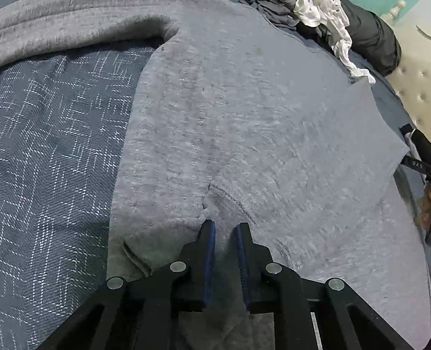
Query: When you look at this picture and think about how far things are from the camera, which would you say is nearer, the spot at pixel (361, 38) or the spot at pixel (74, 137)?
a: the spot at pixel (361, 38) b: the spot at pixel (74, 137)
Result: b
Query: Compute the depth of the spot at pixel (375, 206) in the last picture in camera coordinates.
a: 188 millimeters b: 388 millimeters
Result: a
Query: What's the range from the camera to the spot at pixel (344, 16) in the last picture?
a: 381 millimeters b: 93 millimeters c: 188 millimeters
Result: a
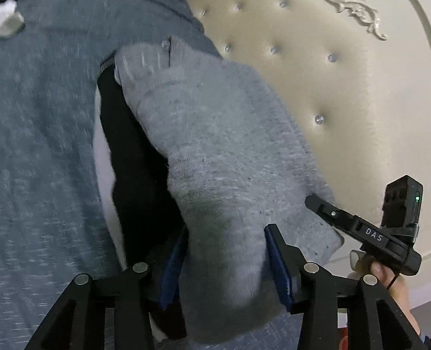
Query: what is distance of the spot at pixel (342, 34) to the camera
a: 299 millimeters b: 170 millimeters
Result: a
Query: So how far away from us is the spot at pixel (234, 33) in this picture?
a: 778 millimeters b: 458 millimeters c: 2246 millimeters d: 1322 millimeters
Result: b
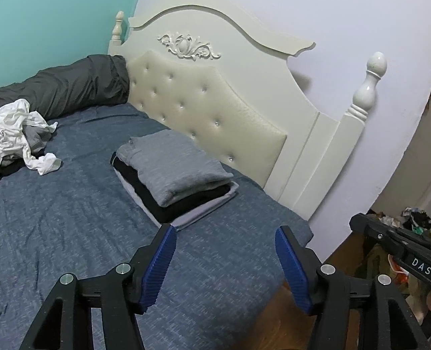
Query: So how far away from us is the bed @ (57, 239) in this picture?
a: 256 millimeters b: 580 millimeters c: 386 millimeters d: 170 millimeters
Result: c
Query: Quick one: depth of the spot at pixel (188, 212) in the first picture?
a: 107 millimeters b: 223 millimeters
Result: a
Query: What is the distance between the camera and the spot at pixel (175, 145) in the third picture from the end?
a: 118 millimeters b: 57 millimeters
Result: a
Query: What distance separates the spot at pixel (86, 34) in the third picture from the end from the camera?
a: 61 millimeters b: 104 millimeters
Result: b
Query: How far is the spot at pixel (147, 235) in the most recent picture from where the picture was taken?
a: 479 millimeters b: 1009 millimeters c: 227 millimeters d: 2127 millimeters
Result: a
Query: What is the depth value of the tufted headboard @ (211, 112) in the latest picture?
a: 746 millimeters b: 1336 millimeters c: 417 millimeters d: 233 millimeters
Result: a
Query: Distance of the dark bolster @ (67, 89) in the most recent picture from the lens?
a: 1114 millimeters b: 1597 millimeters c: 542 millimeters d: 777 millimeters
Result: d
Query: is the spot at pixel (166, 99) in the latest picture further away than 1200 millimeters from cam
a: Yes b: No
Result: b
